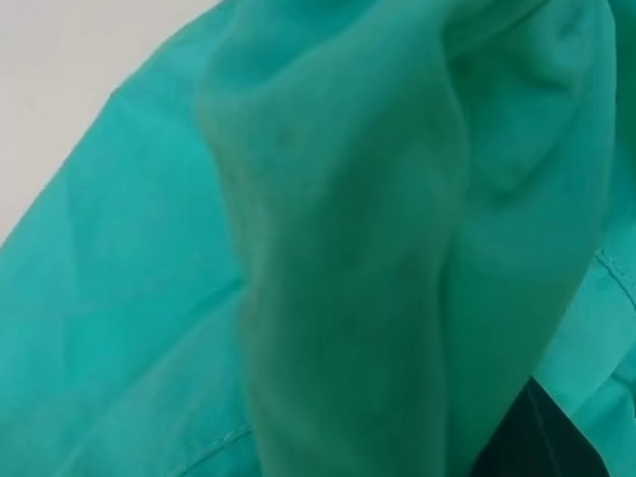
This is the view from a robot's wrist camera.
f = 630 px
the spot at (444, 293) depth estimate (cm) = 6.3
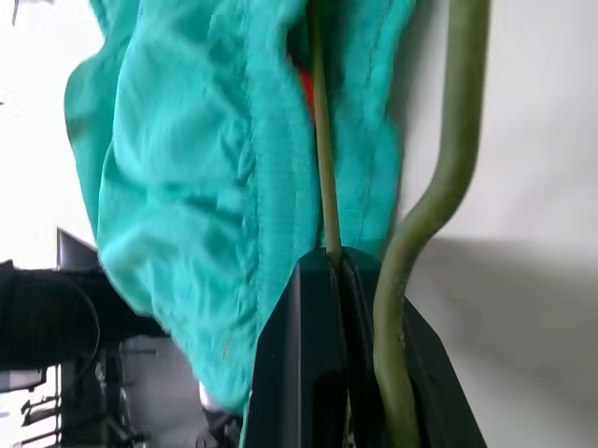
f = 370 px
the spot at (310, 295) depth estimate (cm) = 7.0
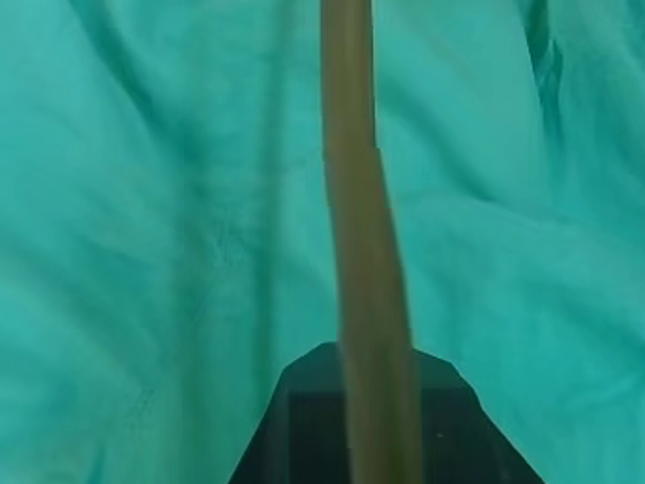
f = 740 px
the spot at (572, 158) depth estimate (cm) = 20.1
